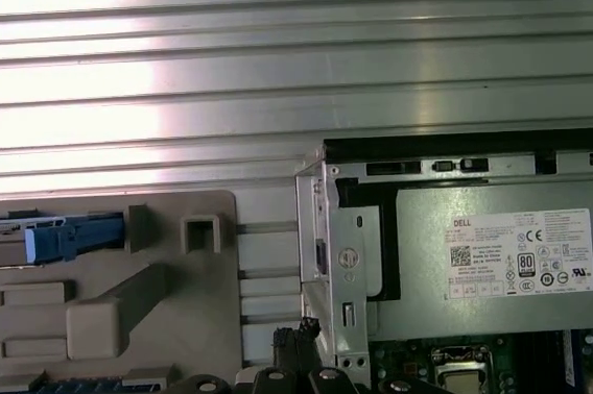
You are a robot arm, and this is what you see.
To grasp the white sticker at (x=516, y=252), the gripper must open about 1.6 in.
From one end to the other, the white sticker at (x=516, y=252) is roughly 3.0 in.
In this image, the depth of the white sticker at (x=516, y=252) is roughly 8.2 in.
